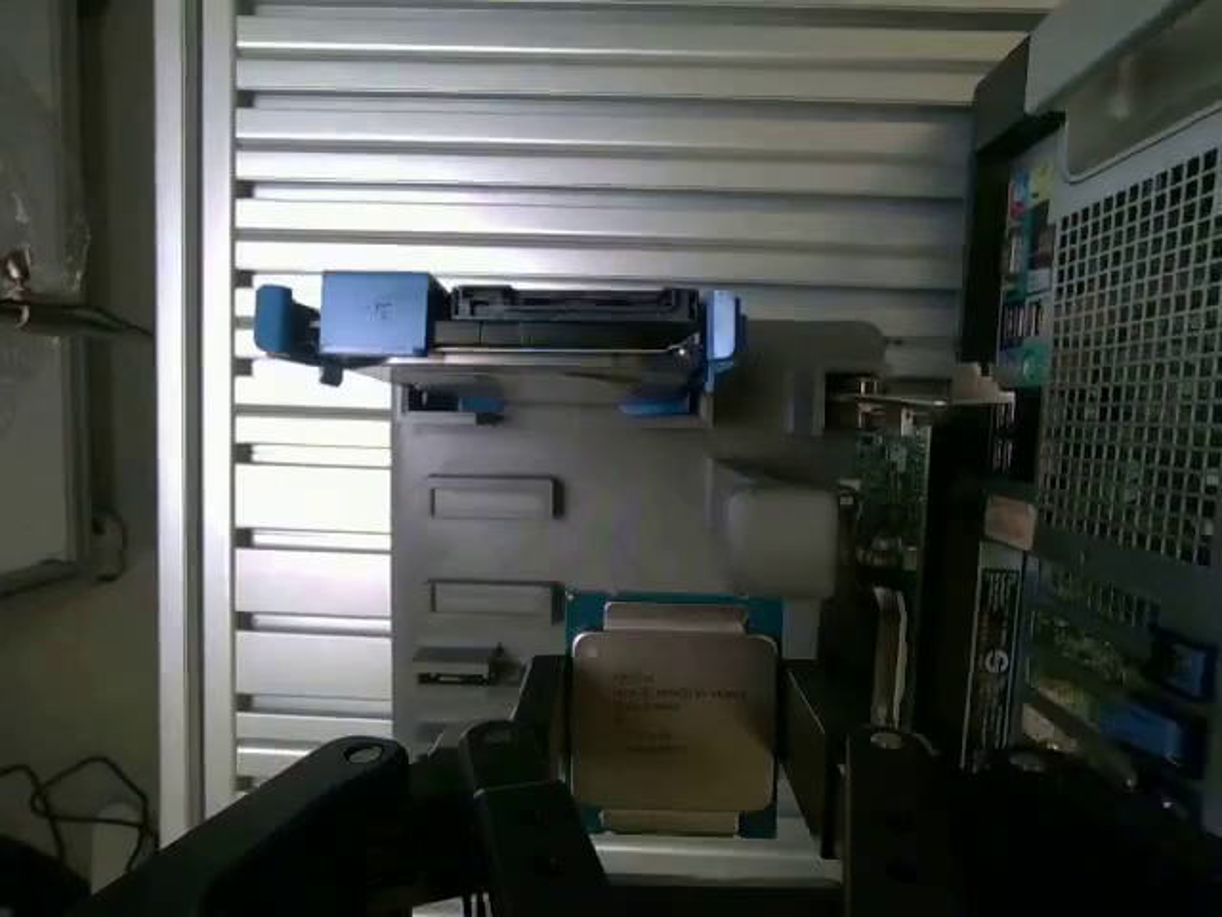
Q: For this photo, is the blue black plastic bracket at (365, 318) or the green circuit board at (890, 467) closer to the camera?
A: The blue black plastic bracket.
